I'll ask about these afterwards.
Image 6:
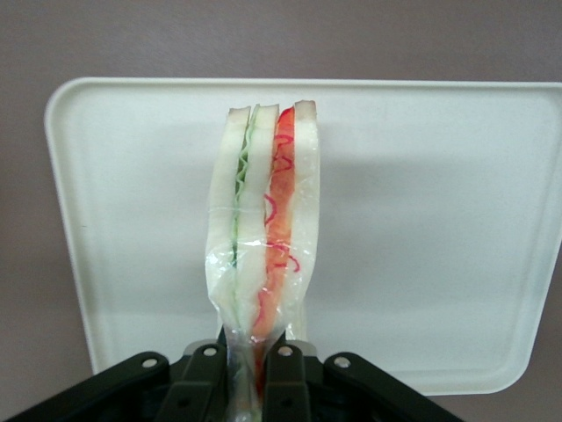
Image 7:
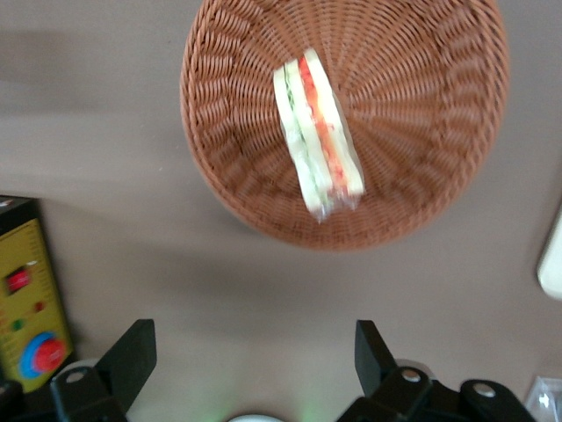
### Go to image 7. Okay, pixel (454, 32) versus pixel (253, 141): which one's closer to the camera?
The closer one is pixel (454, 32).

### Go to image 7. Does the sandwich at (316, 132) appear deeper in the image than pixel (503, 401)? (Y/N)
Y

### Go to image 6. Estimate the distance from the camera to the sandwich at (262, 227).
About 142 millimeters from the camera.

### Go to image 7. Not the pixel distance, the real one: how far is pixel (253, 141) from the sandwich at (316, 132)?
I get 106 millimeters.

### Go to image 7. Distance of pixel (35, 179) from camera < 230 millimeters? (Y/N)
N

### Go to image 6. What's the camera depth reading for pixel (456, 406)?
It's about 322 millimeters away.

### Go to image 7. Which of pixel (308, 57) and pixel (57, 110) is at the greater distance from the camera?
That's pixel (57, 110).

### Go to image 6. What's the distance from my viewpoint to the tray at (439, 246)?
It's about 272 millimeters away.

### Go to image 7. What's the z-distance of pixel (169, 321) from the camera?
Roughly 501 millimeters from the viewpoint.

